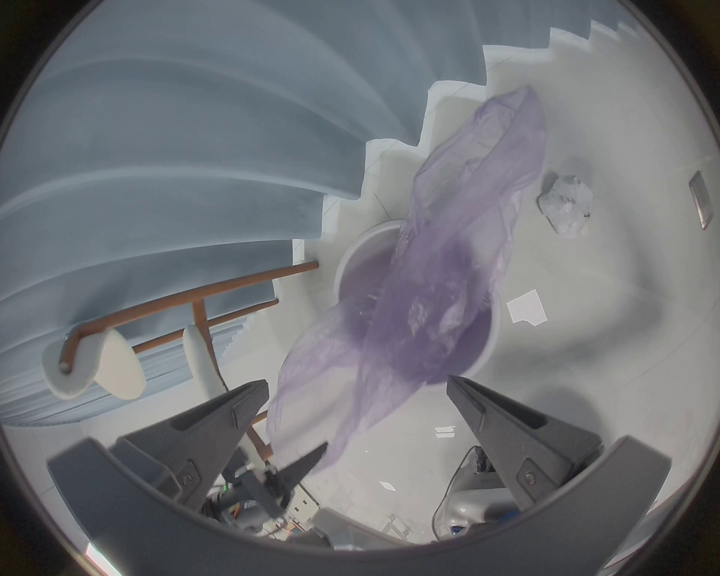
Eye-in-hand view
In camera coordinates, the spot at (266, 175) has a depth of 25.9 cm.
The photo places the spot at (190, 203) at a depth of 26.4 cm.
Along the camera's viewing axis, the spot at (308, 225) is 51.8 cm out.
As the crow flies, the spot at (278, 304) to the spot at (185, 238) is 60.1 cm.
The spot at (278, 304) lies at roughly 85.2 cm from the camera.
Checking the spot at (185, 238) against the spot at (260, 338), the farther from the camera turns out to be the spot at (260, 338).
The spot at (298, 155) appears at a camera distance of 28.6 cm.
